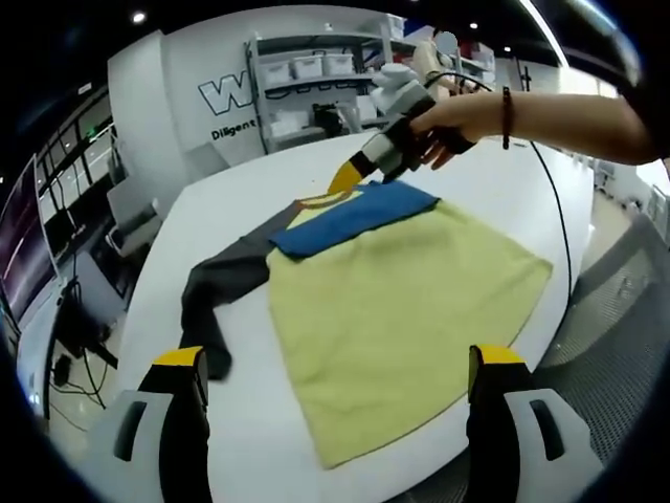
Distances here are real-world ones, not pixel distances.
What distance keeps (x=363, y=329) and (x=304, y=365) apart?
0.069 meters

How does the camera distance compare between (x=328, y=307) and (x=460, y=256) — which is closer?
(x=328, y=307)

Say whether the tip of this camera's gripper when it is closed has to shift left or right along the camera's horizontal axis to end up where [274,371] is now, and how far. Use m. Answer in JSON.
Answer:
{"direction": "left", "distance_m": 0.060}

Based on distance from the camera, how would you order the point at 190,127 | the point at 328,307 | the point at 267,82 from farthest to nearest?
1. the point at 190,127
2. the point at 267,82
3. the point at 328,307

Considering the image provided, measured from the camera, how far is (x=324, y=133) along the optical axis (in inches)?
90.47

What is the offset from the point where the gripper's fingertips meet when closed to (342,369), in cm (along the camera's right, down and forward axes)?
(0.6, 5.6, 5.7)

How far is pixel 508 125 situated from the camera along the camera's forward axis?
6.07 inches

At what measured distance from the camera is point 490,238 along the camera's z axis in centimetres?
29.3

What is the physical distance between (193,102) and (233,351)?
2.765m

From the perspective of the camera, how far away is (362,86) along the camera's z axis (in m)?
2.477

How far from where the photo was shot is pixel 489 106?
15.8 centimetres

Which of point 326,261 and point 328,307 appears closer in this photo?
point 328,307

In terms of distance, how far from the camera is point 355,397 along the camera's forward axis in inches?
6.22

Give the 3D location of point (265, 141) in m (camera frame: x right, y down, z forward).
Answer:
(-0.852, -1.259, 2.239)

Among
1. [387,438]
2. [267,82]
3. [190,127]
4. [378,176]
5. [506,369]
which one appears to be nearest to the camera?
[506,369]

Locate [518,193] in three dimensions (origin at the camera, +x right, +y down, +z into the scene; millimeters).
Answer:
(450, -146, 408)

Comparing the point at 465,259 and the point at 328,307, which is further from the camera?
the point at 465,259

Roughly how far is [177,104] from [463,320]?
2918 mm

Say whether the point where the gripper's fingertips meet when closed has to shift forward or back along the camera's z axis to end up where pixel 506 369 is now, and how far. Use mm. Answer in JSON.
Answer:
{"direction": "back", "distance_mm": 60}

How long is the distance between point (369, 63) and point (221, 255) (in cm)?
311.4

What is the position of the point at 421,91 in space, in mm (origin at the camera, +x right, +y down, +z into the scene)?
(103, -200, 211)

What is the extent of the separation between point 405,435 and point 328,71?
2.525 meters

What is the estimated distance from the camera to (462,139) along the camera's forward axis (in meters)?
0.216

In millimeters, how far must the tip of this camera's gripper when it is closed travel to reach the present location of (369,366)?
83

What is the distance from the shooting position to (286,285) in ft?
0.896

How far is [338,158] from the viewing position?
730mm

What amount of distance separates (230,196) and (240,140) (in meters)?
2.136
